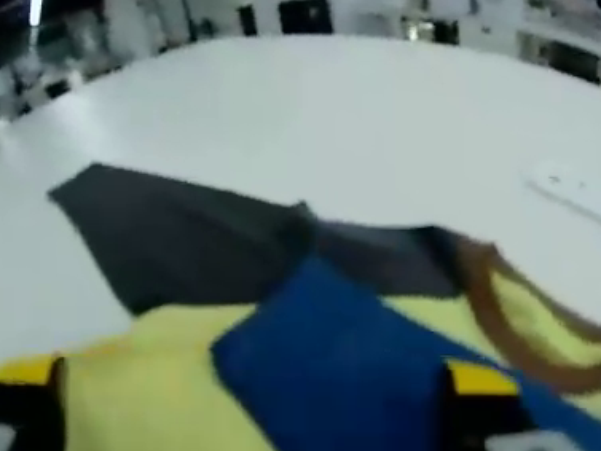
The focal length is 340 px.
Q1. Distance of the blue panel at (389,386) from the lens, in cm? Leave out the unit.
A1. 14.2

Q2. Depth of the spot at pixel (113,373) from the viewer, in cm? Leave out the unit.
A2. 15.4

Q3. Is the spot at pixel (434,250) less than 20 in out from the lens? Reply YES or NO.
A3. YES

